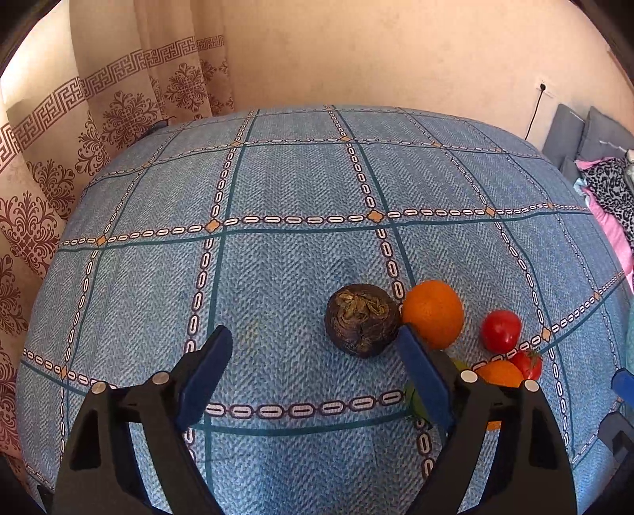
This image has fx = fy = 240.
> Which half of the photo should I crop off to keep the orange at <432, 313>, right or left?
left
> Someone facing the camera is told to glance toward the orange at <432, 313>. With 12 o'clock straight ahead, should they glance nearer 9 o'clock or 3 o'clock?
9 o'clock
